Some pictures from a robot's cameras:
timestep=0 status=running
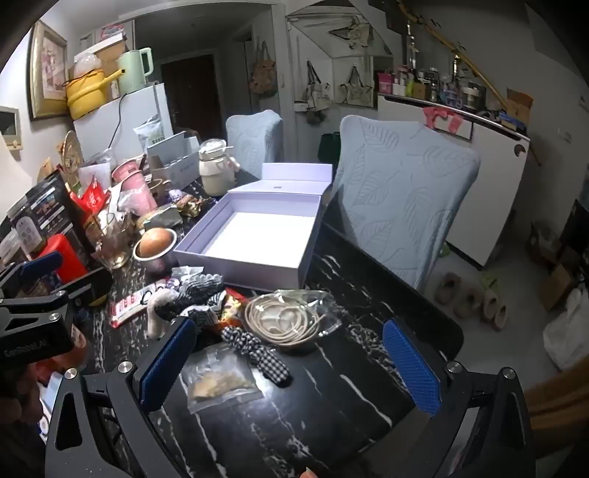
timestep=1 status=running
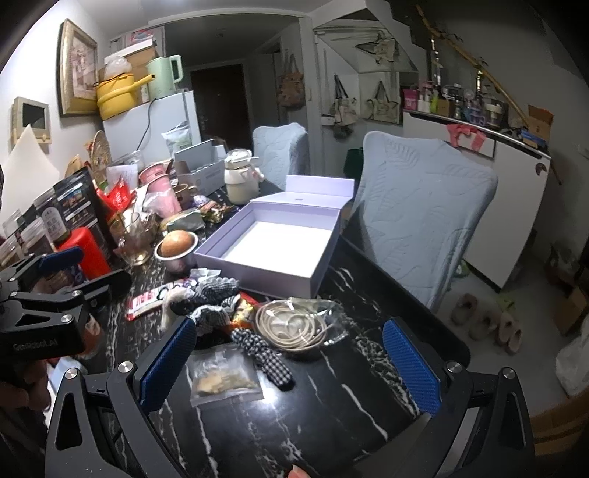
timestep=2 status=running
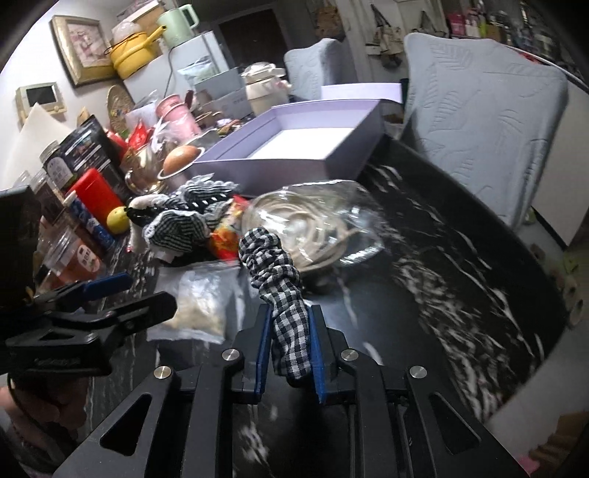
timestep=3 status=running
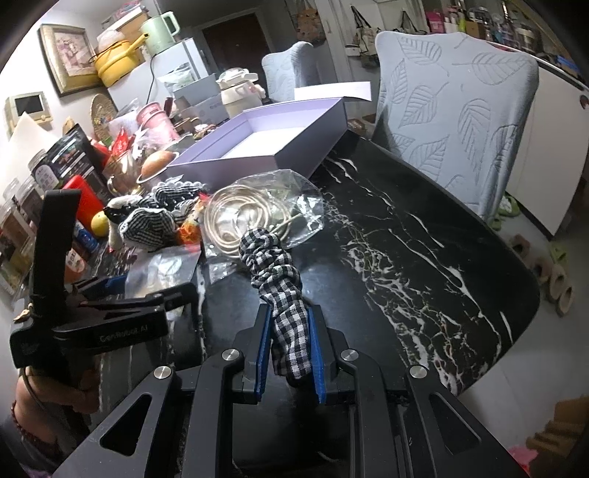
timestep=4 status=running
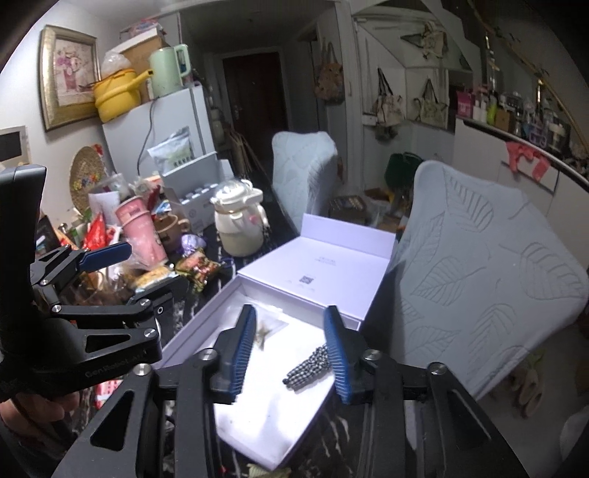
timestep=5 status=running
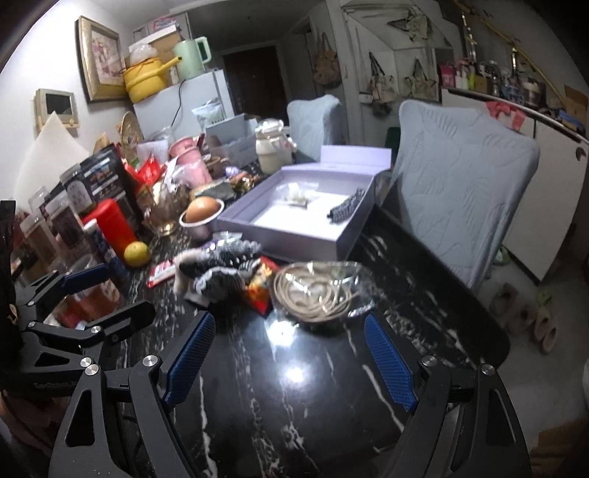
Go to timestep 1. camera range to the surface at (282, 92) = 201.2cm
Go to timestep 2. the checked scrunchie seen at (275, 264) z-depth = 13.0cm
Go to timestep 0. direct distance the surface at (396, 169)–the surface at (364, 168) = 10.4cm
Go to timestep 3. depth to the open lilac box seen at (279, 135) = 38.1cm
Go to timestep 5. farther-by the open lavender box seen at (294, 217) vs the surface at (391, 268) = 13.8cm
